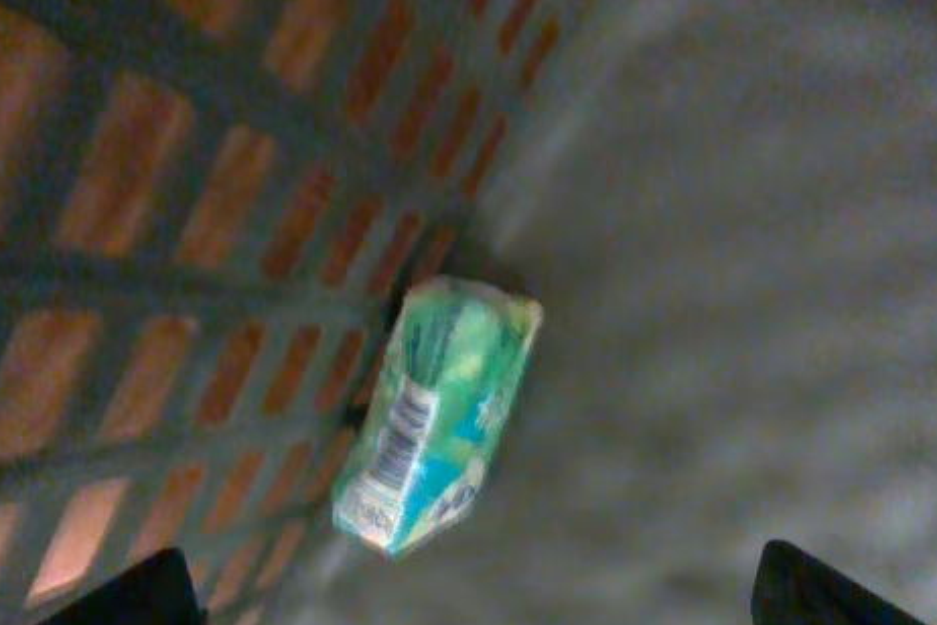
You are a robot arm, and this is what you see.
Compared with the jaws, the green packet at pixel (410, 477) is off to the left.
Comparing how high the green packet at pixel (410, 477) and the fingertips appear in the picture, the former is higher.
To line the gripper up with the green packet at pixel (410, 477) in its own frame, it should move 0.7 inches to the left and 1.3 inches down.
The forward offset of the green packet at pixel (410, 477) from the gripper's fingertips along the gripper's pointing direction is 2.7 inches.
